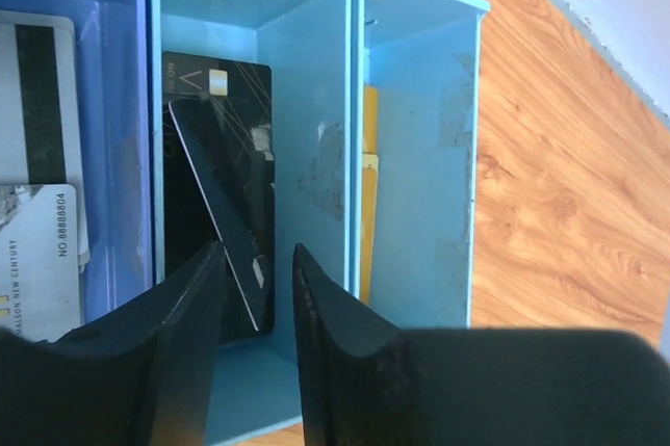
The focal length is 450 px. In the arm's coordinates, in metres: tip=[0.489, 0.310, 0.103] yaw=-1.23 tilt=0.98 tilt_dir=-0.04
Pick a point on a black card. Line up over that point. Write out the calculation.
Black card: at (226, 208)
Spot straight below the gripper: (195, 239)
Gap right in the picture: about 0.013 m
Gap up in the picture: about 0.015 m
Picture right, in the arm's axes = (cos(yaw), sin(yaw)) = (cos(-1.23), sin(-1.23)) = (0.334, -0.942)
Picture up, in the arm's axes = (-sin(yaw), cos(yaw)) = (0.942, 0.334)
Move = gap right * picture right + gap up * picture up = 0.013 * (0.334, -0.942) + 0.015 * (0.942, 0.334) = (0.018, -0.007) m
Goal = tip + move = (0.489, 0.310) + (0.018, -0.007) = (0.507, 0.303) m
Length of the move = sqrt(0.018^2 + (-0.007)^2) = 0.019 m
Lined up to begin with (within 0.02 m)? 0.019 < 0.02, so yes
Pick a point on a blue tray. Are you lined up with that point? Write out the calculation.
Blue tray: at (309, 82)
Spot straight below the gripper: (195, 239)
Gap right in the picture: about 0.038 m
Gap up in the picture: about 0.067 m
Picture right, in the arm's axes = (cos(yaw), sin(yaw)) = (cos(-1.23), sin(-1.23)) = (0.334, -0.942)
Picture up, in the arm's axes = (-sin(yaw), cos(yaw)) = (0.942, 0.334)
Move = gap right * picture right + gap up * picture up = 0.038 * (0.334, -0.942) + 0.067 * (0.942, 0.334) = (0.076, -0.013) m
Goal = tip + move = (0.489, 0.310) + (0.076, -0.013) = (0.565, 0.297) m
Length of the move = sqrt(0.076^2 + (-0.013)^2) = 0.077 m
Lined up (within 0.02 m)? 0.077 >= 0.02, so no
